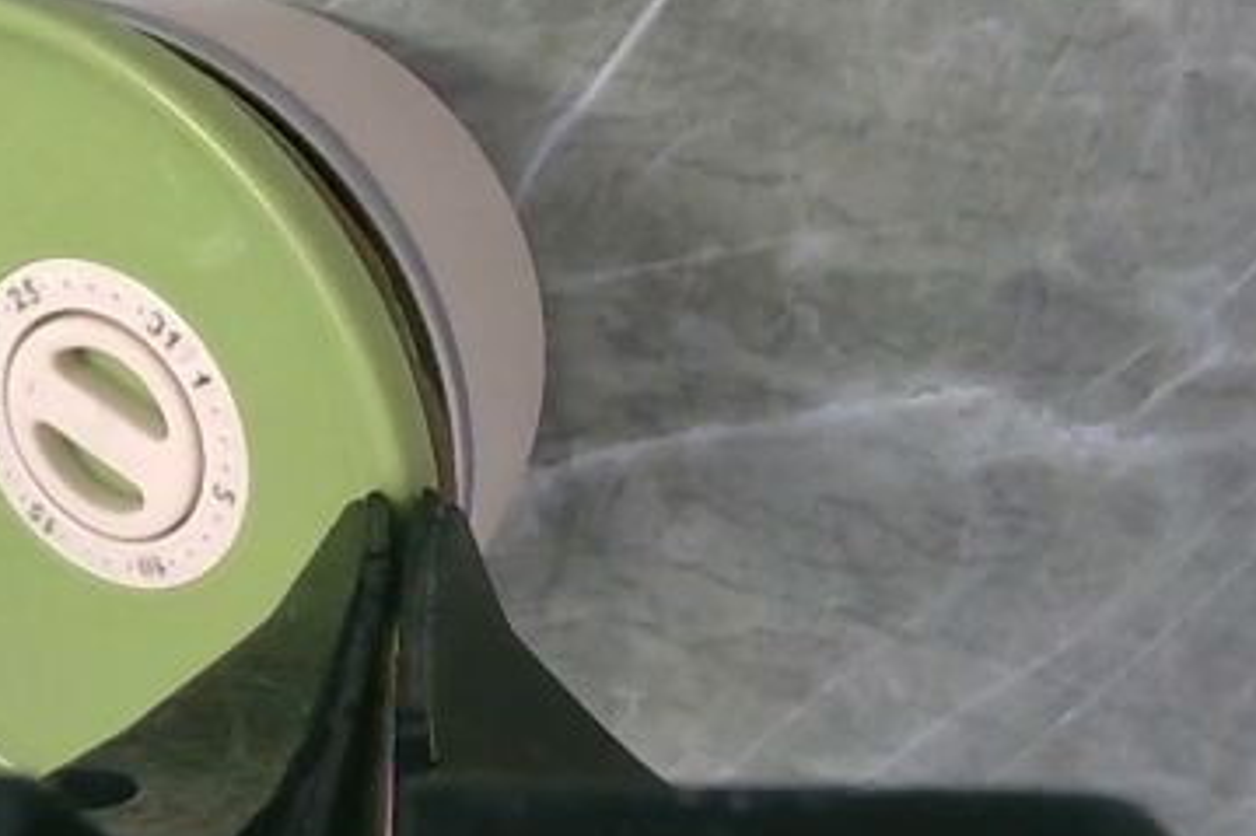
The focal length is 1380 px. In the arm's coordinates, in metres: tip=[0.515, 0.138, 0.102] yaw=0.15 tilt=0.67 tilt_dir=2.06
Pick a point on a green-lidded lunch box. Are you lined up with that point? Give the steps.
Green-lidded lunch box: pixel (61, 424)
Going straight down, the gripper lands at: (480, 443)
Gap right in the image ~ -0.047 m
Gap up in the image ~ 0.006 m
Image right, in the arm's axes = (cos(yaw), sin(yaw)) = (cos(0.15), sin(0.15)) = (0.989, 0.149)
Image up, in the arm's axes = (-sin(yaw), cos(yaw)) = (-0.149, 0.989)
Move = gap right * image right + gap up * image up = -0.047 * (0.989, 0.149) + 0.006 * (-0.149, 0.989) = (-0.047, -0.001) m
New position = tip + move = (0.515, 0.138) + (-0.047, -0.001) = (0.468, 0.137) m
Length of the move = sqrt((-0.047)**2 + (-0.001)**2) = 0.047 m
Lined up (within 0.02 m)? 0.047 >= 0.02, so no
